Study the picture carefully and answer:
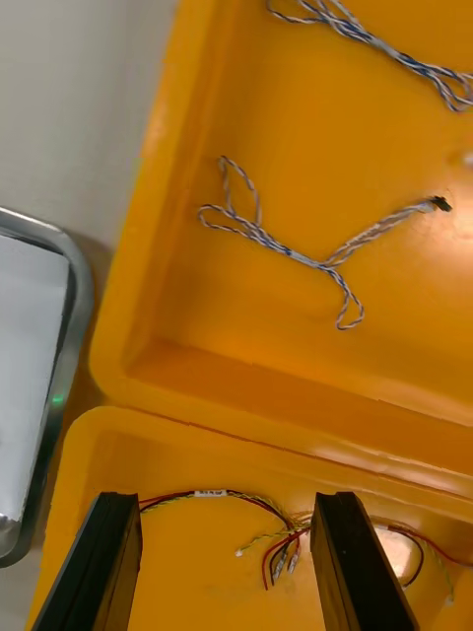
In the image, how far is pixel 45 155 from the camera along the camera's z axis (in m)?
0.241

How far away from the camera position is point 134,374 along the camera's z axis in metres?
0.213

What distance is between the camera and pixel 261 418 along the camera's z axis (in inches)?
8.40

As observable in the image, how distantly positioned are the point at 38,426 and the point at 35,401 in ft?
0.065

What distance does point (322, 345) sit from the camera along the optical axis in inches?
10.62

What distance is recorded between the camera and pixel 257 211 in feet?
0.809

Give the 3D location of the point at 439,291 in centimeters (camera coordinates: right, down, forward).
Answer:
(14.2, -1.6, 26.0)

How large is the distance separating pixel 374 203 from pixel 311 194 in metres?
0.041

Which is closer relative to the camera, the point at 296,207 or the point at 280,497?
the point at 296,207

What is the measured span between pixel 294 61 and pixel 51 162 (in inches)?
6.27

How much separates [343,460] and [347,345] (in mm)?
81

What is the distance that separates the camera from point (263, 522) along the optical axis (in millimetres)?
303

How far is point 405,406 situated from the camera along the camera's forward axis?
0.282 metres

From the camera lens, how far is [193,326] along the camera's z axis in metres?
0.267

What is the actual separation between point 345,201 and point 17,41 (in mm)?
218

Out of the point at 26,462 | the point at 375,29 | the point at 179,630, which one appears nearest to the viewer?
the point at 375,29

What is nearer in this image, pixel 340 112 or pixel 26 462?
pixel 340 112

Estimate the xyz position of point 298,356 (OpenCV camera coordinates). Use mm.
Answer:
(49, 29, 272)

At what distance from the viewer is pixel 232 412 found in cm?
21.2

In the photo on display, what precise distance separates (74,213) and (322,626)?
38.7 cm

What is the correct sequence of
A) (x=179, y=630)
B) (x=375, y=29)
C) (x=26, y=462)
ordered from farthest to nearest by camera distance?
(x=179, y=630)
(x=26, y=462)
(x=375, y=29)

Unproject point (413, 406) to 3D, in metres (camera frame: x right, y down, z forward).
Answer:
(0.135, 0.067, 0.282)
